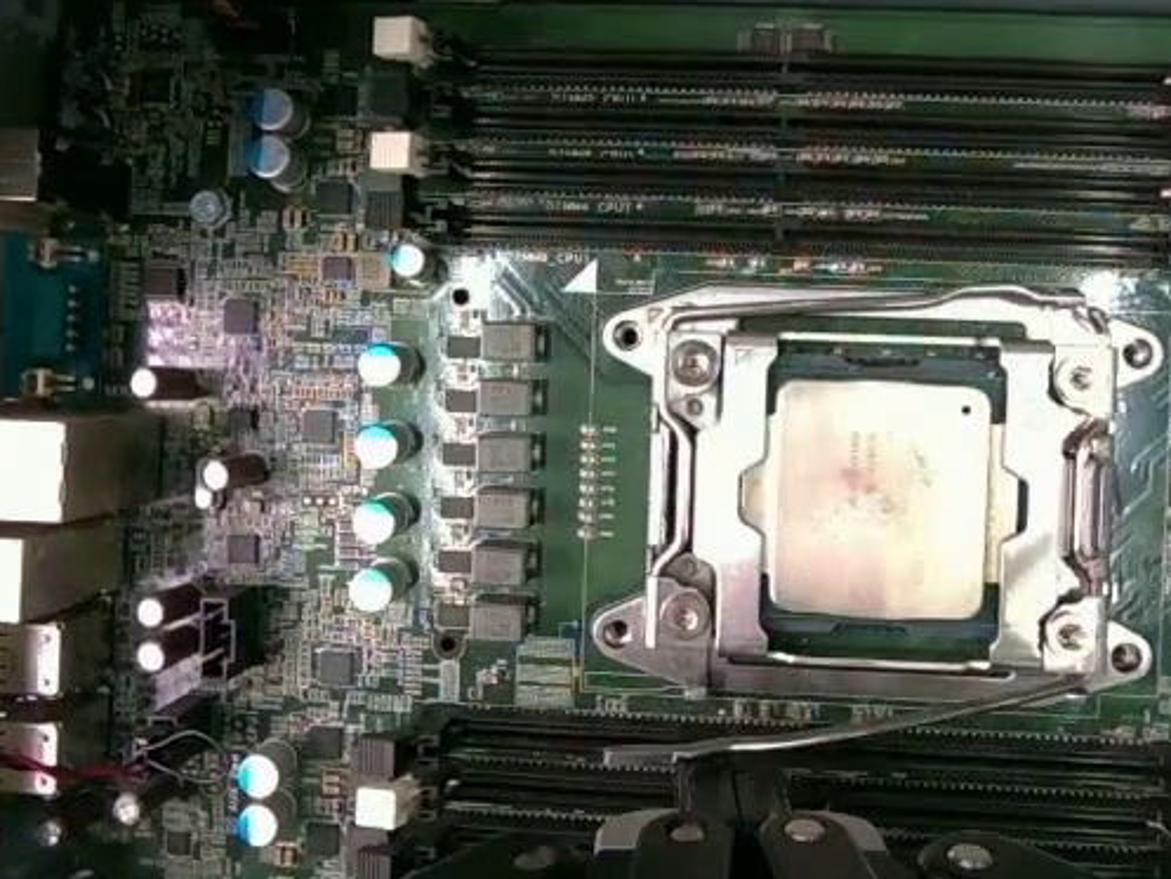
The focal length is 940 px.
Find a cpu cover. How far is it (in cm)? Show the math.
Location: (708, 498)
Edges: (652, 486), (1109, 497)
Apparent size = sqrt((1109 - 652)^2 + (497 - 486)^2) = 457 px
Actual size ≈ 8.2 cm
Distance = focal length * actual size / apparent size = 940 * 8.2 / 457 = 16.9 cm
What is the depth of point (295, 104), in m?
0.173
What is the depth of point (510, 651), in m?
0.177
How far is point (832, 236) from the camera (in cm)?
17.3
